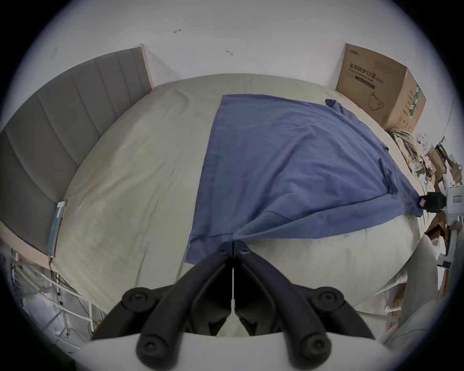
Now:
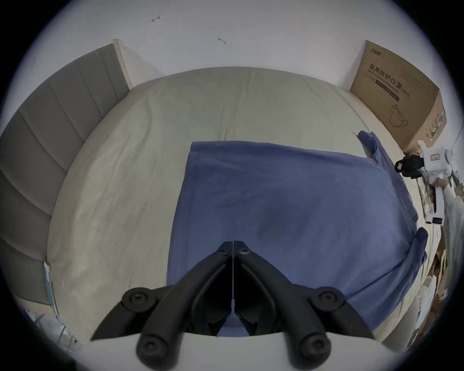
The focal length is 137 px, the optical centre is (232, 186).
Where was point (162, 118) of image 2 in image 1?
[195, 97]
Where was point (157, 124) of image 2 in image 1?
[192, 100]
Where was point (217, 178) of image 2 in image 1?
[240, 116]
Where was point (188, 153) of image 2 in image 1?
[220, 109]
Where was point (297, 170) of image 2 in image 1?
[286, 114]
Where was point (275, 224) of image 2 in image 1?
[277, 130]
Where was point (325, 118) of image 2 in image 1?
[307, 99]
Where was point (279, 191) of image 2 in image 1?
[277, 120]
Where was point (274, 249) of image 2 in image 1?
[278, 138]
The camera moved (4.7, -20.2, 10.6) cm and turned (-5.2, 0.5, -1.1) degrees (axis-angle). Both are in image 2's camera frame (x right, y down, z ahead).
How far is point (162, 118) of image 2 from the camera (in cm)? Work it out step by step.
Same point in image 1: (195, 97)
Lens distortion: too large to triangulate
Depth ≈ 30.7 cm
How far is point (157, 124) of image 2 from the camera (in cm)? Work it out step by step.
Same point in image 1: (192, 100)
Lens distortion: too large to triangulate
Depth ≈ 29.3 cm
